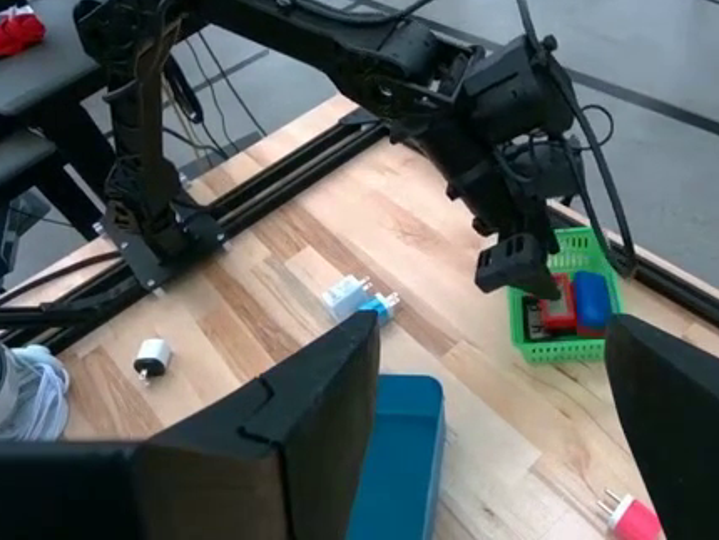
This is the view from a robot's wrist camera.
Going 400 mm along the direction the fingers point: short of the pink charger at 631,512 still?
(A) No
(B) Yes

(A)

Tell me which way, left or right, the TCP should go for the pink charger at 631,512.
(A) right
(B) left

(A)

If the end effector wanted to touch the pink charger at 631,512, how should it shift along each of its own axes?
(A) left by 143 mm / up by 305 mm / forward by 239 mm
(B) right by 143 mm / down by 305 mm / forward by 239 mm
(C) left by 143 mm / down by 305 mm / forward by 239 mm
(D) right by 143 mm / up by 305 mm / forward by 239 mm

(B)

